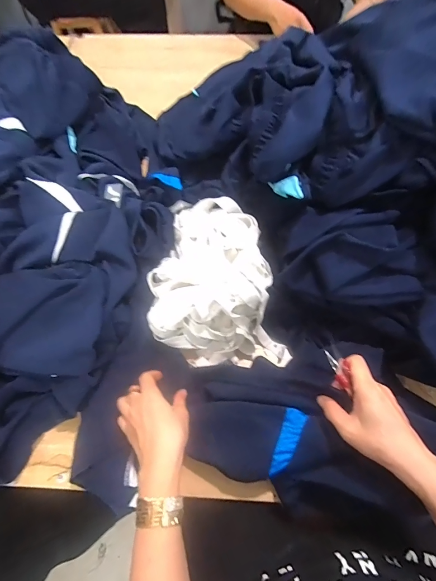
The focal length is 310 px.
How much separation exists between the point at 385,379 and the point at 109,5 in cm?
181.2

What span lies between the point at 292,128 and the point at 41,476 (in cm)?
58.3

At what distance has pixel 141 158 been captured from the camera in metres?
0.691

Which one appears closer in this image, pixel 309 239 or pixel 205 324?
pixel 309 239

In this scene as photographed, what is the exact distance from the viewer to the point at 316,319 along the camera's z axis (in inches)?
18.66

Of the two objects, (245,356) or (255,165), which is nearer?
(255,165)

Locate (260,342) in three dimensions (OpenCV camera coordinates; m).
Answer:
(0.069, 0.084, 0.503)

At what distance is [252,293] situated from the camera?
424mm

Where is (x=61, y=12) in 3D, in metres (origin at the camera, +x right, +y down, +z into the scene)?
(-0.647, -1.153, 1.295)

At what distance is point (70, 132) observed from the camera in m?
0.613

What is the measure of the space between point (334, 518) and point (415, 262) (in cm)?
34.5

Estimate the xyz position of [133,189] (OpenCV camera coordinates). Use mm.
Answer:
(-158, -191, 589)

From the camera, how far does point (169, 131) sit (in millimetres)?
580

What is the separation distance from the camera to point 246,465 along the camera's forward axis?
15.32 inches

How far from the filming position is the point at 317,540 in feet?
1.245

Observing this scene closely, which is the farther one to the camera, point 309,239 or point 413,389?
point 413,389

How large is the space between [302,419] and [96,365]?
11.20 inches

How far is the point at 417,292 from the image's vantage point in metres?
0.393

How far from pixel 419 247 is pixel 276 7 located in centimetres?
75.5

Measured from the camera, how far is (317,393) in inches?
15.48

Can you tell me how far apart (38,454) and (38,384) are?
0.110 m
